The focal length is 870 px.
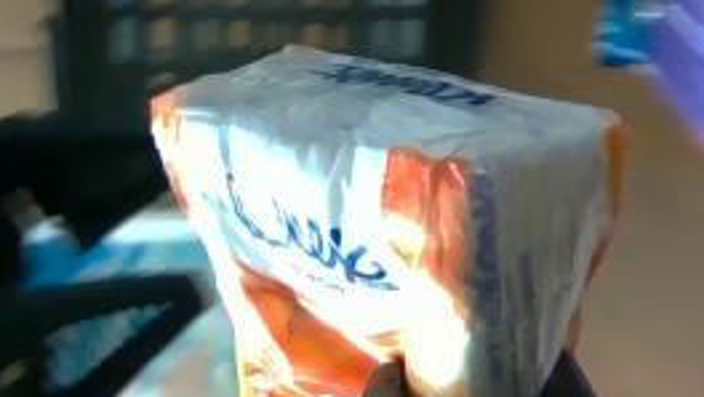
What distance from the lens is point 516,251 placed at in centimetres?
7.9

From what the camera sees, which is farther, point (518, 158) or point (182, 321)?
point (182, 321)

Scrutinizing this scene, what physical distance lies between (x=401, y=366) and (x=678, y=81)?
155 millimetres

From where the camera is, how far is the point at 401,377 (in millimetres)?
89

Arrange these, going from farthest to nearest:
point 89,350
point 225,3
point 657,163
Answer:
point 225,3 > point 657,163 > point 89,350

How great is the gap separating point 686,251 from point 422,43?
0.308m

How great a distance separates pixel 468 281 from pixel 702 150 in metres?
0.256

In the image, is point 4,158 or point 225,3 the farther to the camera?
point 225,3

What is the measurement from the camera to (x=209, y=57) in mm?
557

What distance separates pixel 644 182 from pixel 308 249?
0.288 meters

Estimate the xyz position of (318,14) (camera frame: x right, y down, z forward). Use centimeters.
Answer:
(-2.1, -12.0, 56.2)

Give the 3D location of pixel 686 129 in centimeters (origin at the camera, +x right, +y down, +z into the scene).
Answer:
(12.7, -2.6, 31.4)

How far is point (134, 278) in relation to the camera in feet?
0.952

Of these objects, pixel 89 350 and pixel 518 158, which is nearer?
pixel 518 158

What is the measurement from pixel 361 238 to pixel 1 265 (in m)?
0.285

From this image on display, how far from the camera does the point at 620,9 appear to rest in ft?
0.965

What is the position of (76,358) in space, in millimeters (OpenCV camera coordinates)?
(-86, 50, 292)

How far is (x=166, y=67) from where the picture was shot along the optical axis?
1.818ft

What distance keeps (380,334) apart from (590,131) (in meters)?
0.030

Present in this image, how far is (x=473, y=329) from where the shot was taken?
7.8 cm

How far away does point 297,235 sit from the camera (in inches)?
3.73

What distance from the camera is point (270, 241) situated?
99mm

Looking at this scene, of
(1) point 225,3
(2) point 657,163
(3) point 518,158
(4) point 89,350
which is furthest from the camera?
(1) point 225,3
